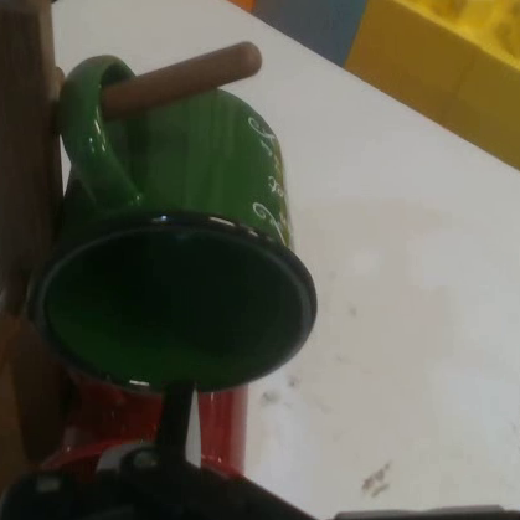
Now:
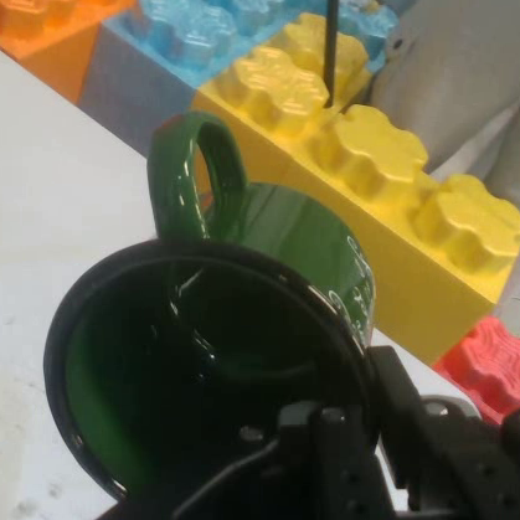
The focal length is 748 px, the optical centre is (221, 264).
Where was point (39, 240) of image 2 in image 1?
hidden
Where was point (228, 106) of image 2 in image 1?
[406, 0]
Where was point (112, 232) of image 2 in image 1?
[310, 141]
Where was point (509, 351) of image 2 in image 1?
out of view
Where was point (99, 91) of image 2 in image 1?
[270, 6]
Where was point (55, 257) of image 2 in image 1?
hidden
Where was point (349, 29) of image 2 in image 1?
out of view
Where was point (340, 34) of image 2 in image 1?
out of view
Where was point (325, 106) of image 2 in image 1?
out of view
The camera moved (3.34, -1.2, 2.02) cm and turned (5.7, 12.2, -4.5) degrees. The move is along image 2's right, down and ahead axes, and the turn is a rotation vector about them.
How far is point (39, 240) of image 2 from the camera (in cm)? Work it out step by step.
Same point in image 1: hidden, so can't triangulate
Depth by eye ~ 56.7 cm
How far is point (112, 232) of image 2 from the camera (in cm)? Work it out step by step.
Same point in image 1: (310, 141)
Lens distortion: small
Corrected for the turn = (310, 141) rotated by (-5.7, -12.2, 4.5) degrees = (156, 218)
Shift in x = 156 - 112 = 44 px
Pixels from centre = 156 - 221 = -65 px
Depth = (focal length * move right - pixels from centre * move ahead) / shift = (748 * 3.34 - (-65) * 2.02) / 44 = (2498.32 - (-131.3)) / 44 = 2629.62 / 44 = 59.8 cm
